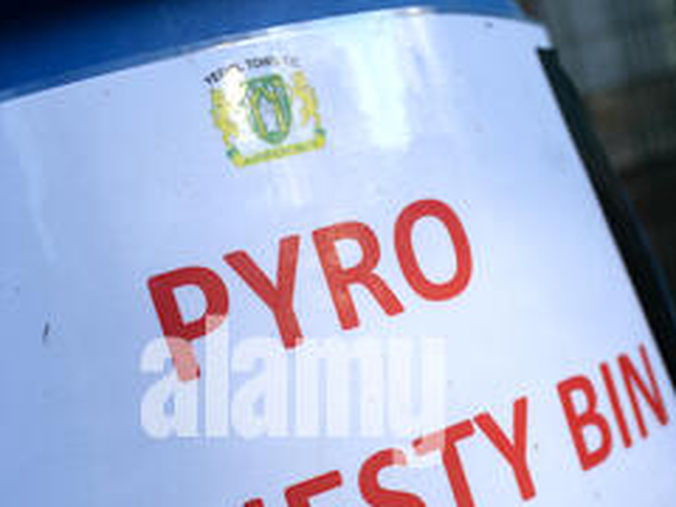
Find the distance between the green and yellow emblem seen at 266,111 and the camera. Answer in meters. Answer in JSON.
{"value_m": 0.640}
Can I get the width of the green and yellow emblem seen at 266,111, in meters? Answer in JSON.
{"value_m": 0.050}
